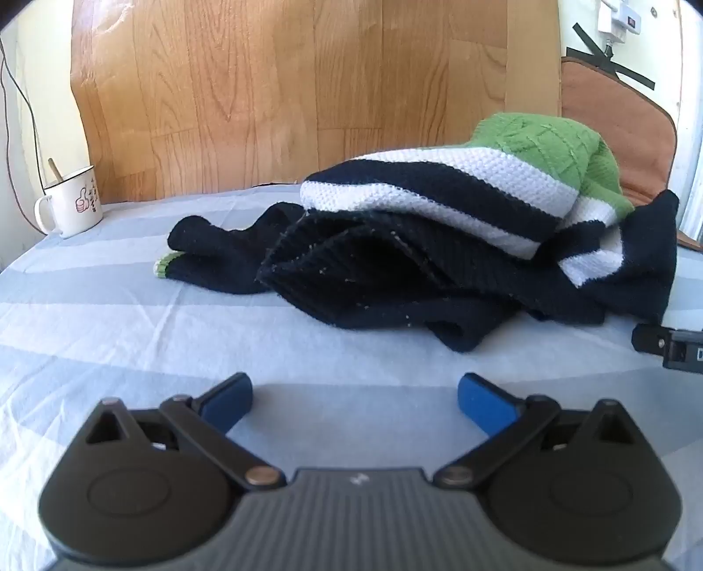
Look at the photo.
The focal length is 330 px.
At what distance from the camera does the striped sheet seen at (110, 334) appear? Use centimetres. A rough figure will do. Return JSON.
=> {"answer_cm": 17}
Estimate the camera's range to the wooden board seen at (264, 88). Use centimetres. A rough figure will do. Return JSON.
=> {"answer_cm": 36}
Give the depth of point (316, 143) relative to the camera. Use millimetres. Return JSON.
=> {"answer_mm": 410}
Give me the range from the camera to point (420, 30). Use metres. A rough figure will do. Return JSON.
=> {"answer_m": 0.31}
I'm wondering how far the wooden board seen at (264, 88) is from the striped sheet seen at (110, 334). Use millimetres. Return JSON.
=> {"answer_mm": 363}
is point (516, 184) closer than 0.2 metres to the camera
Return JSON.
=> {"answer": true}
